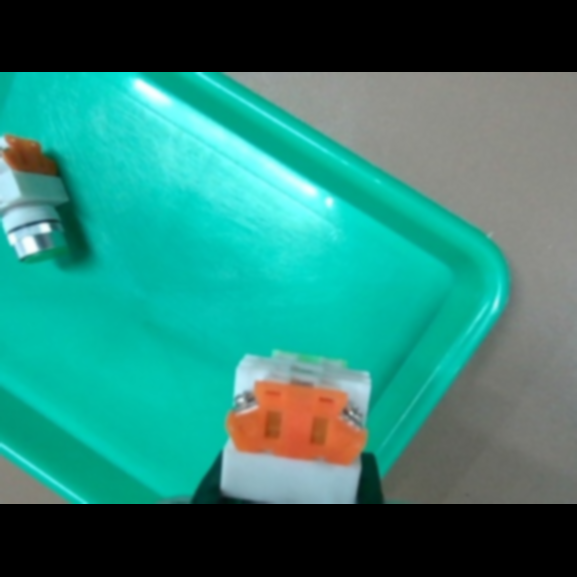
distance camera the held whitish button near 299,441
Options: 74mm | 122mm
122mm
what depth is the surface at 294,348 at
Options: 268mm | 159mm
268mm
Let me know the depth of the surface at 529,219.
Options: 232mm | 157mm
232mm
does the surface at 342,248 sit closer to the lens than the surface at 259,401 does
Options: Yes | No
No
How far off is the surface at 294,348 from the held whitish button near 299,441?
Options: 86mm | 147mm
147mm
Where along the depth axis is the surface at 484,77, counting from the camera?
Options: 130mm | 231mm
231mm
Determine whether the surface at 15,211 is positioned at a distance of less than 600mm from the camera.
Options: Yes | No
Yes
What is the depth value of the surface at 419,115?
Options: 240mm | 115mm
240mm
